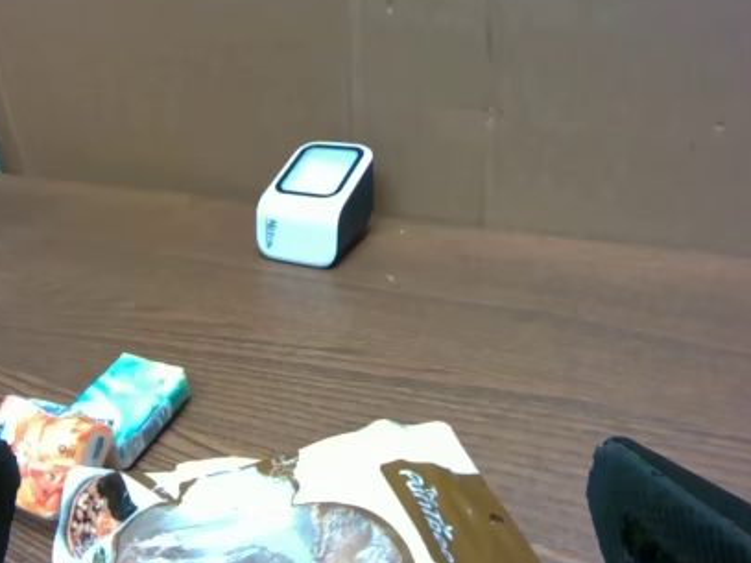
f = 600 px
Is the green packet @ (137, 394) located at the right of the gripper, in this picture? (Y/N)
N
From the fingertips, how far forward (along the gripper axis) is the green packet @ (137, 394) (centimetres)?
23.2 cm
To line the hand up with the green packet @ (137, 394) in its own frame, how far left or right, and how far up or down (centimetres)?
10.8 cm to the left, 17.1 cm down
